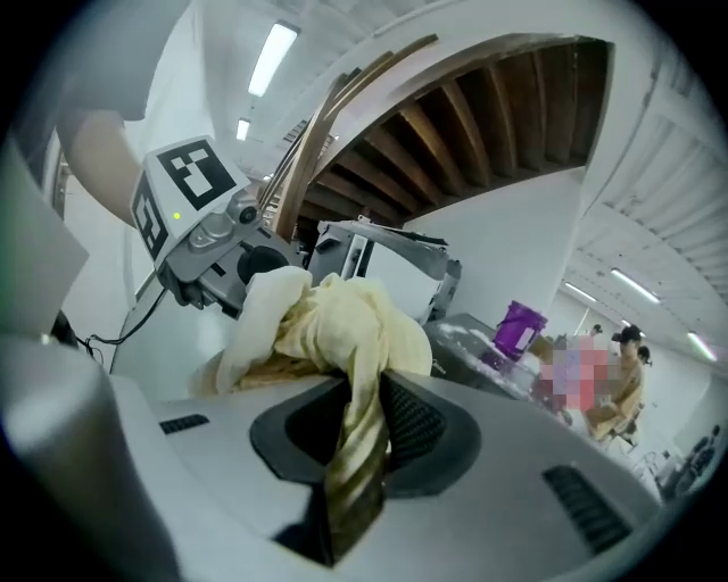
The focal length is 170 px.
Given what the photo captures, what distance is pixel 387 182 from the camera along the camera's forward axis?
1.424 m

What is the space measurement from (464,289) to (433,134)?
1391 mm

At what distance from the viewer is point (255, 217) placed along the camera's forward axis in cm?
14.0

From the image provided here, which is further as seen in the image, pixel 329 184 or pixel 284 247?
pixel 329 184

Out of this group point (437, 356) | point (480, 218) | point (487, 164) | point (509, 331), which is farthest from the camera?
point (480, 218)

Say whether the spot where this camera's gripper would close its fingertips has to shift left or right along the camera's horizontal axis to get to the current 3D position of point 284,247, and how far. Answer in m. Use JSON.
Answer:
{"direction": "left", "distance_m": 0.084}

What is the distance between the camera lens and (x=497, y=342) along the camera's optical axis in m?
0.555

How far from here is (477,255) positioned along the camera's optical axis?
153.1 cm

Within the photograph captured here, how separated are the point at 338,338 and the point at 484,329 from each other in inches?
31.17

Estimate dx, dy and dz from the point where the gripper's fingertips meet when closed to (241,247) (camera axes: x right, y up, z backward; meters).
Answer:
(-0.114, 0.089, -0.032)

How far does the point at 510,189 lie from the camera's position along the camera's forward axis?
4.125 ft

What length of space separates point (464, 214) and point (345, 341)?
194.7cm

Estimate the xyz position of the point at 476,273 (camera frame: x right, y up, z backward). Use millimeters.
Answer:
(1048, 119, -1546)

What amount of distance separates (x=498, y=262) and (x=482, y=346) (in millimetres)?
1326

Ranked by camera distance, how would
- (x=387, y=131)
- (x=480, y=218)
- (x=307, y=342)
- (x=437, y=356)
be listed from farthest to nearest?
(x=480, y=218) > (x=387, y=131) > (x=437, y=356) > (x=307, y=342)

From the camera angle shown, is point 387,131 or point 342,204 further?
point 342,204

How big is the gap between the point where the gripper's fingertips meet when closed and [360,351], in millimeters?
16

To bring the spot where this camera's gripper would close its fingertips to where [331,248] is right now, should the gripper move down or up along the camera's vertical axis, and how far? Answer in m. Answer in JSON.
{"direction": "up", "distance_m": 0.231}

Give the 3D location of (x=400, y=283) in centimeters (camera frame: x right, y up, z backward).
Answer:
(12.2, 0.7, -67.0)

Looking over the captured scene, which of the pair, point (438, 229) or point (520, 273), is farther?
point (438, 229)

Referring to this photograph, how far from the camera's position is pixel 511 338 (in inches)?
20.26

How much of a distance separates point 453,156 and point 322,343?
1672 mm

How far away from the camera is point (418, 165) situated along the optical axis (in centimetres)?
124.8

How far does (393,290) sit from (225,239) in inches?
23.89

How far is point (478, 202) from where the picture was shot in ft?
4.851

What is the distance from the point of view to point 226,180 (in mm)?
114

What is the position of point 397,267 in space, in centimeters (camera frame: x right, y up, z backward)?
(10.7, 6.9, -66.1)
